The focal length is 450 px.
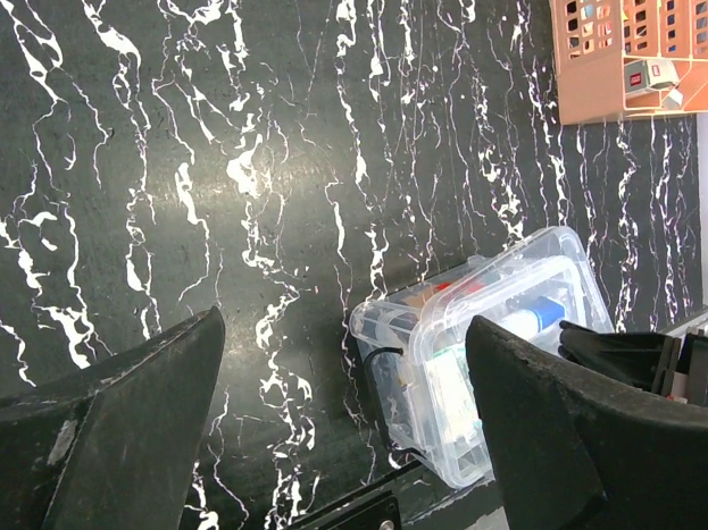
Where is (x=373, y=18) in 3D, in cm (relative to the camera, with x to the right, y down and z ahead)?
(2.0, -25.8, 46.5)

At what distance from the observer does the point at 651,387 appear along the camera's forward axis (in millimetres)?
317

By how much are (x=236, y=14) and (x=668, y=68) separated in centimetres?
49.7

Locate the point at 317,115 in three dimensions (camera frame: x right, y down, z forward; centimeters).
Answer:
(-3.6, -14.8, 44.0)

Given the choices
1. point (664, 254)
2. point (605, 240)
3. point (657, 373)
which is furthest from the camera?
point (664, 254)

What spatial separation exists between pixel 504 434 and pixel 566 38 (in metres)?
0.64

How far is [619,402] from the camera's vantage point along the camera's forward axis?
79 mm

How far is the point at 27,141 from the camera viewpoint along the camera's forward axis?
0.33 meters

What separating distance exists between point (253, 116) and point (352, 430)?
33.8 cm

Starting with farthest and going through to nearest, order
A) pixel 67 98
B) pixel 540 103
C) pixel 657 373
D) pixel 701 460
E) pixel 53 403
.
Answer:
pixel 540 103, pixel 67 98, pixel 657 373, pixel 53 403, pixel 701 460

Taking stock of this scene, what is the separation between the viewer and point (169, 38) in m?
0.37

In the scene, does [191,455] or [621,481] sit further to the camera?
[191,455]

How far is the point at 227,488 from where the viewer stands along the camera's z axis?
41.6cm

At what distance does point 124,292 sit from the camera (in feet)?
1.19

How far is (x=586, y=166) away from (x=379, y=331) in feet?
1.47

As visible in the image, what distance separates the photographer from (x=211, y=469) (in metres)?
0.41

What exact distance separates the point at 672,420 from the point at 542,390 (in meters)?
0.03

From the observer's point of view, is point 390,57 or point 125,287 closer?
point 125,287

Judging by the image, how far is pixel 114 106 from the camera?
0.35m

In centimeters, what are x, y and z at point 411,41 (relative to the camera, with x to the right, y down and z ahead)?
(6.4, -24.6, 49.1)

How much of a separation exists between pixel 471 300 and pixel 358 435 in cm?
20.9

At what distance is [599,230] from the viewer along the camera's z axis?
68.0cm

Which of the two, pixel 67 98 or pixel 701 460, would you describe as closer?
pixel 701 460
